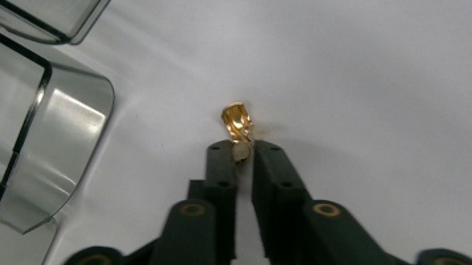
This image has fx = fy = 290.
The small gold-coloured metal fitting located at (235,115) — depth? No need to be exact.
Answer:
11 centimetres
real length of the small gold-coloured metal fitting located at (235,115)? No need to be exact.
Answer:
2 centimetres
